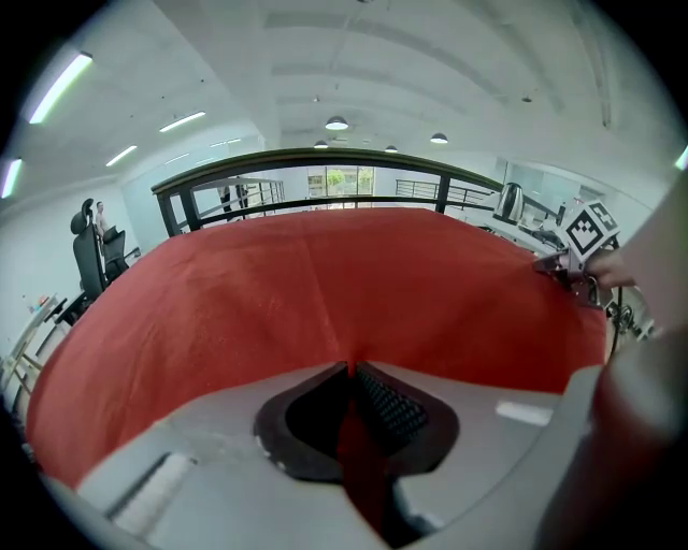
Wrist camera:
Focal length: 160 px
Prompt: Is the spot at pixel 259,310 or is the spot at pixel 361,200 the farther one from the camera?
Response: The spot at pixel 361,200.

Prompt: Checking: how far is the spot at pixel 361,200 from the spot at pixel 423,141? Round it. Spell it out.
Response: Seven hundred nineteen centimetres.

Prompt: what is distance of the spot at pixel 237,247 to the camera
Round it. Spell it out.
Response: Thirty-four centimetres.

